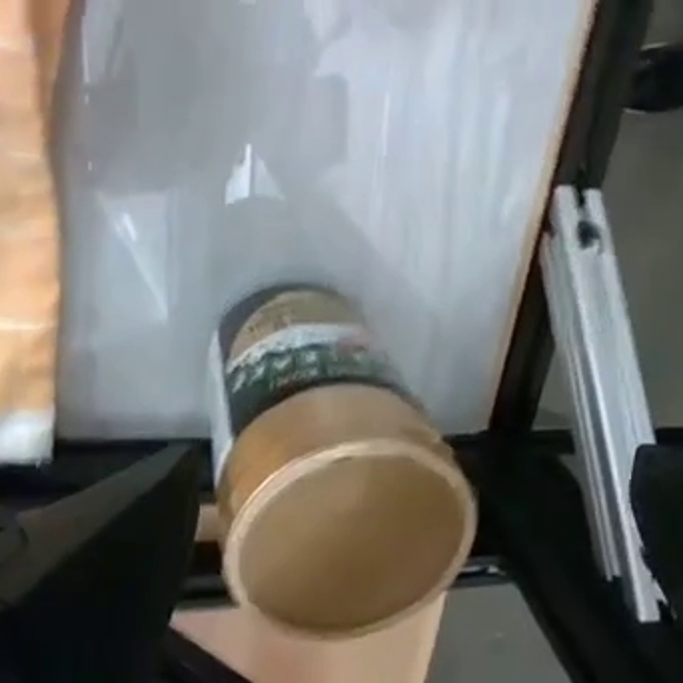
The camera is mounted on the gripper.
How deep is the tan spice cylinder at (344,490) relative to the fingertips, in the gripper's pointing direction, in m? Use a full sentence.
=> Along the gripper's pointing direction, the tan spice cylinder at (344,490) lies ahead of the fingertips by 0.025 m.
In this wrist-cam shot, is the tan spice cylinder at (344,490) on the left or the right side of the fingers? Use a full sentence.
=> To reach the tan spice cylinder at (344,490), the hand has to go left.
